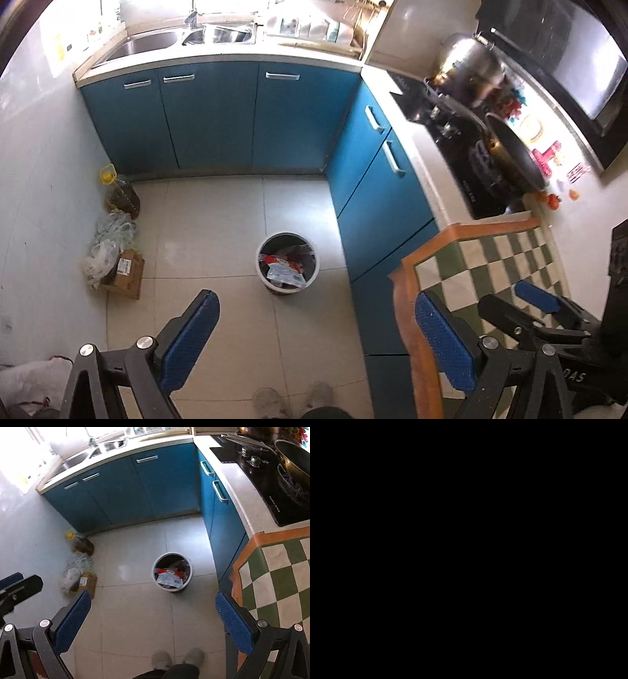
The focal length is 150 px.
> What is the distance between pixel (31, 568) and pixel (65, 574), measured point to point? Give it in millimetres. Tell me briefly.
I get 349 millimeters.
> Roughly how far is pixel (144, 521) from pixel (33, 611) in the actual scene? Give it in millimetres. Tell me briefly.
About 1243 millimeters apart.
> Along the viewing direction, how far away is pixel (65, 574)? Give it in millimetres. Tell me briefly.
Roughly 1111 millimeters.
